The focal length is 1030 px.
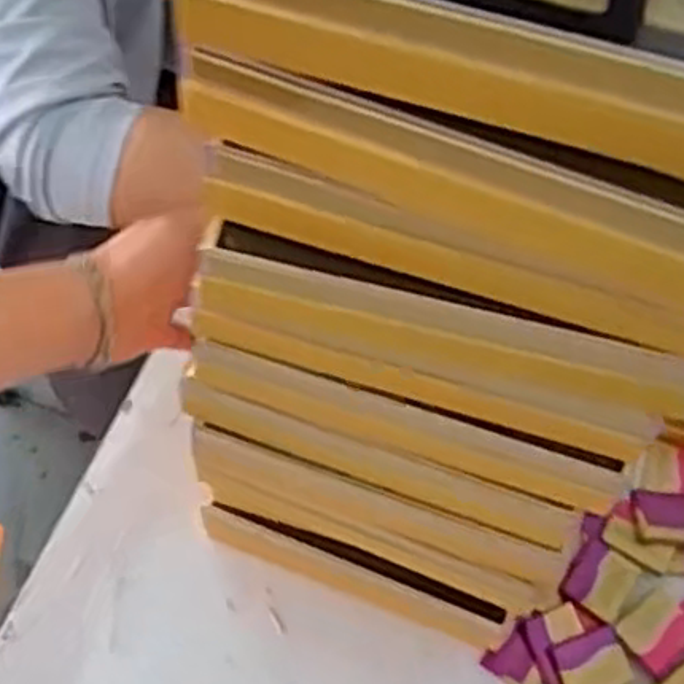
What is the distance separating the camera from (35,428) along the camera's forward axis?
1437 millimetres

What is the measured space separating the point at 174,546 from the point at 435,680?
163mm

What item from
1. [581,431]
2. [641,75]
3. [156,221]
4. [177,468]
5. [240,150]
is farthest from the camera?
[177,468]

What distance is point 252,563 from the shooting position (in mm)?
593

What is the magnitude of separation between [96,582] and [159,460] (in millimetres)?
82

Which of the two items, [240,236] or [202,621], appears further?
[202,621]

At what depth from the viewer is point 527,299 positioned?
32.1cm

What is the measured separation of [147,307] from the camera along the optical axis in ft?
1.778

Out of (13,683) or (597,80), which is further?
(13,683)

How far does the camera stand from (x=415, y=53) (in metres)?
0.255

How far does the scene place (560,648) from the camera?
0.576 m

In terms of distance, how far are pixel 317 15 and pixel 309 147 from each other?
0.153ft

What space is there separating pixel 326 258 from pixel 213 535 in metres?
0.311

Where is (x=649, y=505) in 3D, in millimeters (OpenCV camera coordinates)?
(180, 95, 622)

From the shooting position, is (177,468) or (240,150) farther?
(177,468)

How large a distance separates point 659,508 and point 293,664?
9.19 inches

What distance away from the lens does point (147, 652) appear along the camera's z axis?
1.849 ft

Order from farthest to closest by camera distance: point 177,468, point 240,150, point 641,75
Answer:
point 177,468 → point 240,150 → point 641,75

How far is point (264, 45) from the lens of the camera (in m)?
0.267

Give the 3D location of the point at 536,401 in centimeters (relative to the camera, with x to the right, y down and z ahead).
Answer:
(6.8, 2.1, 36.6)

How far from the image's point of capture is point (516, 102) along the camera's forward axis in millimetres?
260

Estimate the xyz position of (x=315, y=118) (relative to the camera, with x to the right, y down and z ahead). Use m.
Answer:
(-0.007, -0.062, 0.282)

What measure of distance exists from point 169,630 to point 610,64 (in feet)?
1.398
